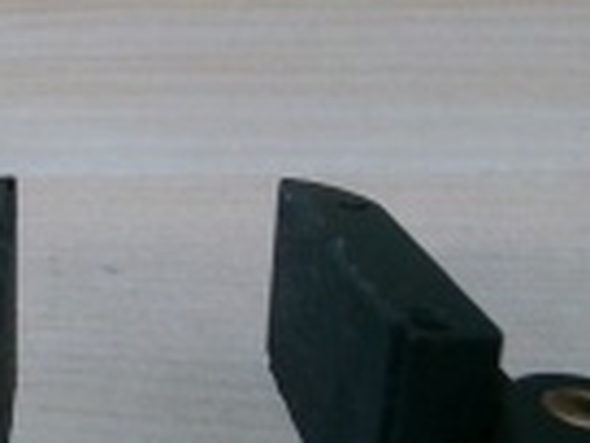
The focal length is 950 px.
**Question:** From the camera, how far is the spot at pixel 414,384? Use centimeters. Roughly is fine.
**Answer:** Looks like 8 cm.

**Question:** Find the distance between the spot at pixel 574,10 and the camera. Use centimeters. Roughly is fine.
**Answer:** I'd estimate 17 cm.

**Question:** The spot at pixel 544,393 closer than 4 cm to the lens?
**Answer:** no

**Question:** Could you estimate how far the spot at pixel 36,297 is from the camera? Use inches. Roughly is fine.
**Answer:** The spot at pixel 36,297 sits about 6 in away.

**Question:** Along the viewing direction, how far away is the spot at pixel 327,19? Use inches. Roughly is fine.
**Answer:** Somewhere near 7 in.

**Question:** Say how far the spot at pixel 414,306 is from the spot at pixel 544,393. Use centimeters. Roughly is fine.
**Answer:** It comes to 1 cm.

